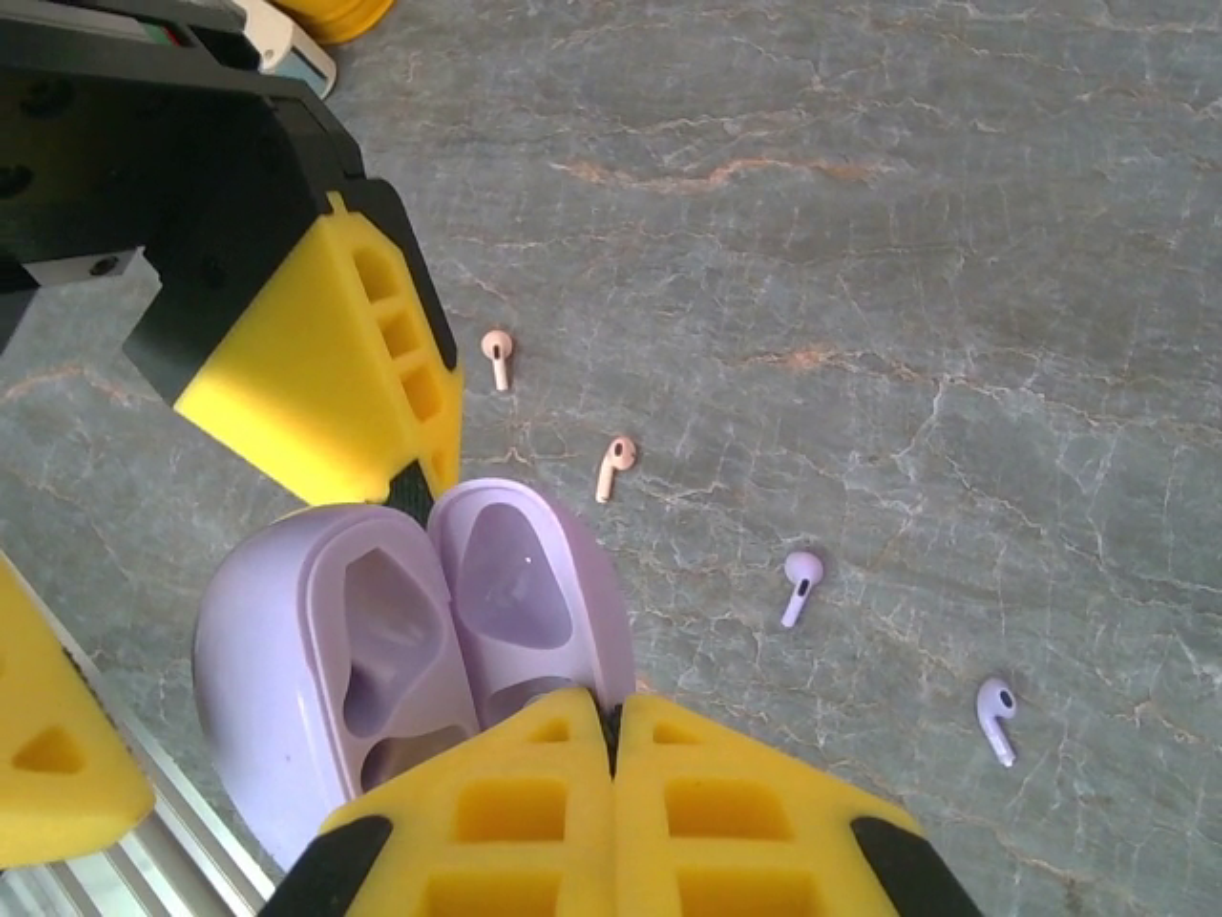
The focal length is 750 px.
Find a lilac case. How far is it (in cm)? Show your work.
Position in the image: (367, 639)
Edge pixels: (205, 732), (594, 541)
Size in the image = √((594 - 205)² + (732 - 541)²) = 433 px
Physical size ≈ 4.9 cm
Depth = focal length · physical size / size in the image = 750 · 4.9 / 433 = 8.5 cm
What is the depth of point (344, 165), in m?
0.13
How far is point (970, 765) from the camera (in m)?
0.29
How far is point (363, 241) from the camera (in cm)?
13.3
